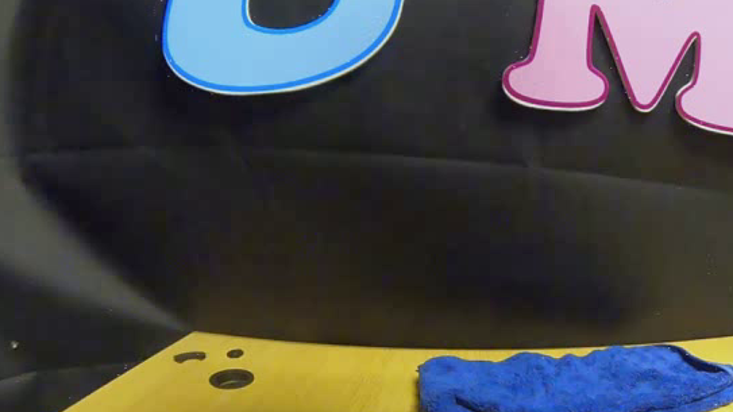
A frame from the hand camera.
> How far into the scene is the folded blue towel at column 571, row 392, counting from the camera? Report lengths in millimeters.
Around 350 millimeters.
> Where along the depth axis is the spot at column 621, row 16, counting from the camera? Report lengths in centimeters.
Around 38.7 centimeters.
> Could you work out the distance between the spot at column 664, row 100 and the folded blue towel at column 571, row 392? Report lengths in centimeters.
Around 38.3 centimeters.
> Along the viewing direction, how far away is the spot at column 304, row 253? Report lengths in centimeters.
Around 52.8 centimeters.
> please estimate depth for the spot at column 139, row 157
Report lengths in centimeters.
Around 50.8 centimeters.
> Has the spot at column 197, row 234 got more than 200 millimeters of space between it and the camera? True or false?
True.
